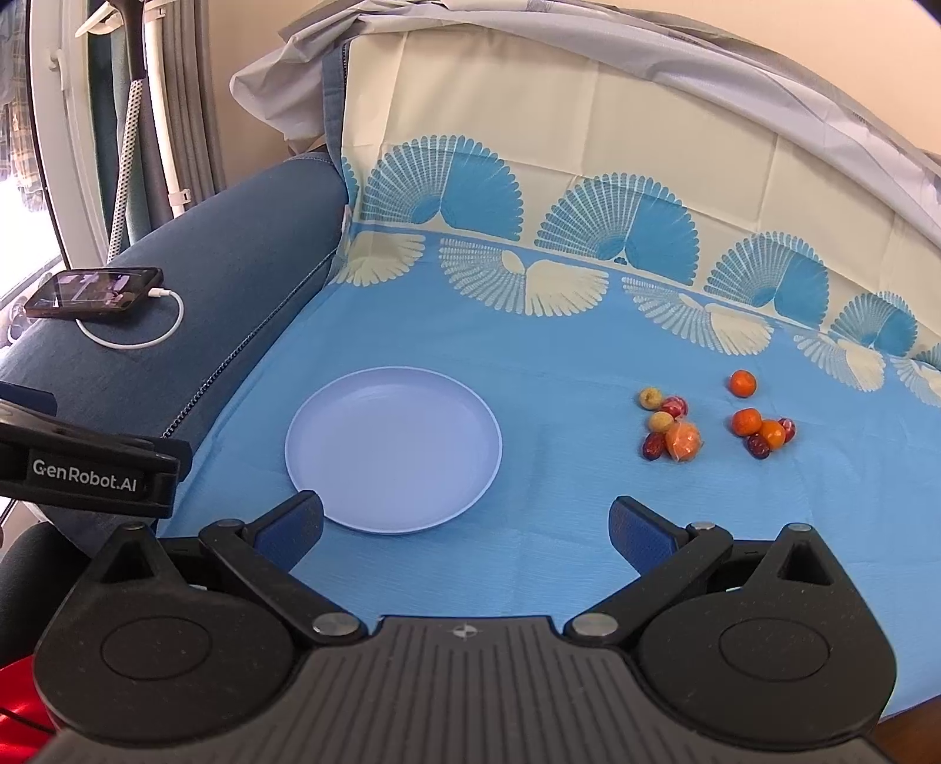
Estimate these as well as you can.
Q1. Looking at this image, is the plate at pixel (400, 449) too wide for a gripper whose fingers open to 0.14 meters?
A: No
B: Yes
A1. B: Yes

Q2. which direction does the phone need to be dragged to reach the plate at pixel (400, 449), right or left?
A: left
B: right
A2. B: right

Q3. Looking at the frame, which way is the plate at pixel (400, 449) from the phone, up or down?
A: down
B: up
A3. A: down

